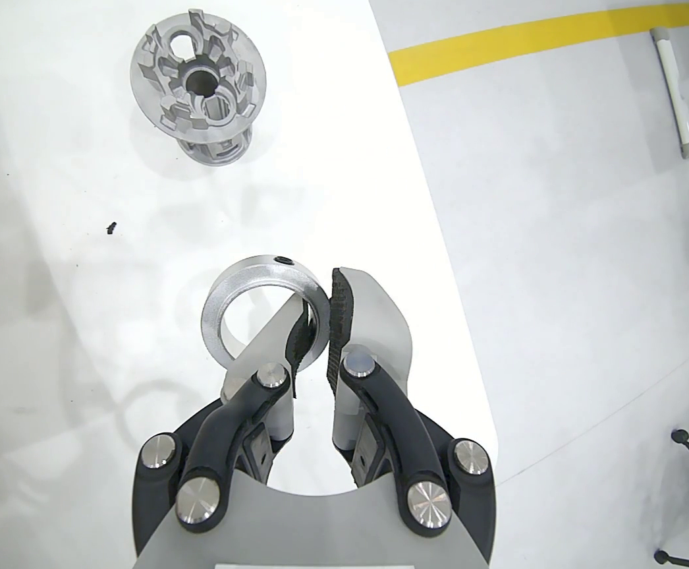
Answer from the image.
distance between point [613, 269] and point [616, 527] (centimeters):
98
depth of point [593, 236] (centimeters):
105
Euclidean distance point [563, 76] to point [593, 236] (centimeters):
54
point [506, 526] depth estimate (centimeters):
98
distance from camera to point [616, 527] (centimeters):
113
